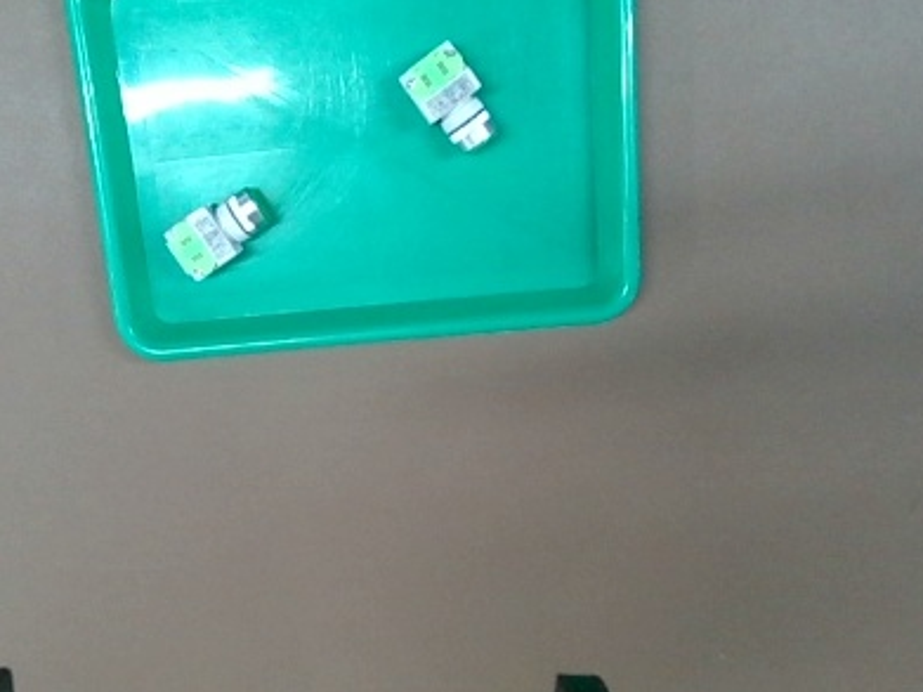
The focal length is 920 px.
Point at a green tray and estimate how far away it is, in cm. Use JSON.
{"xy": [244, 55], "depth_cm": 57.3}
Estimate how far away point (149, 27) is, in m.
0.57
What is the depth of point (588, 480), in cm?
63.7
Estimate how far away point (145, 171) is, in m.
0.59
